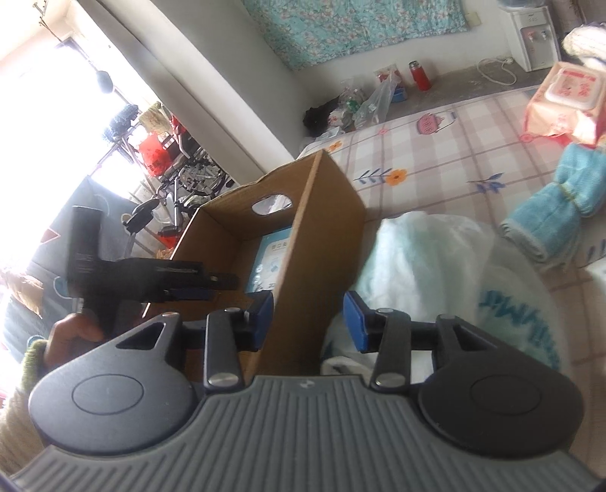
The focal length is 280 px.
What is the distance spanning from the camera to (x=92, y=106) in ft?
6.114

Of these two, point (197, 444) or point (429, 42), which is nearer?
point (197, 444)

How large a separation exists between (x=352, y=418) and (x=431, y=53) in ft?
6.267

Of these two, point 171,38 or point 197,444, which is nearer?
point 197,444

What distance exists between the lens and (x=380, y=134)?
0.563 m

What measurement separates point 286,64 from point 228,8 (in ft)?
1.923

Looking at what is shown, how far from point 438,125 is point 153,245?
7.818 feet

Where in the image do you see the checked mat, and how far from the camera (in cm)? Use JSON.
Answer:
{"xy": [436, 159], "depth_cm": 42.3}

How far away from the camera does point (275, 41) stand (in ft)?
5.188

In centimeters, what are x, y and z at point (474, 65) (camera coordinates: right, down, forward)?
(103.9, -103.6, 132.9)

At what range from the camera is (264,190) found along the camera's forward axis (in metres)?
0.473

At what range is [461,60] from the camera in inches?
52.78

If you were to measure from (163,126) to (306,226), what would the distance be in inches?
96.92

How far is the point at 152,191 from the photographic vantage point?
2264 millimetres

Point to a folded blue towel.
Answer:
(561, 204)

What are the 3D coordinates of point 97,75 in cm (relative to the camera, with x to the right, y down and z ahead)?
(-180.2, -132.4, 163.6)

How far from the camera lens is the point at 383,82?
153.3 cm

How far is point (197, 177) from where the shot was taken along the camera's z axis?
74.75 inches

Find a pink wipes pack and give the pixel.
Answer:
(564, 102)

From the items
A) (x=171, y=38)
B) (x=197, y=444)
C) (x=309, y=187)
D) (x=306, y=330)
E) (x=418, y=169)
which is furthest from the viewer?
(x=171, y=38)
